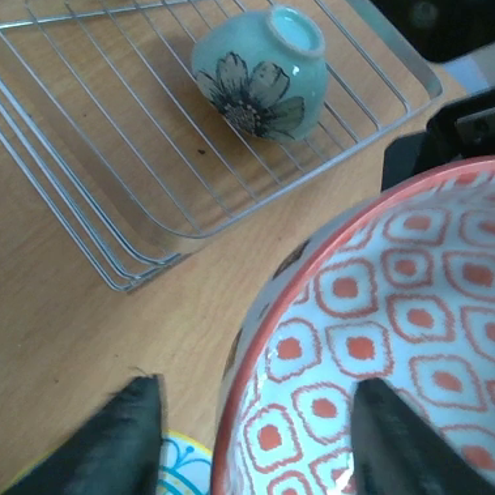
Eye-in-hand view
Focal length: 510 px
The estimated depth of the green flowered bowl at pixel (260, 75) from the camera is 37 centimetres.
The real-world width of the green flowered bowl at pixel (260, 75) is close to 11 centimetres.
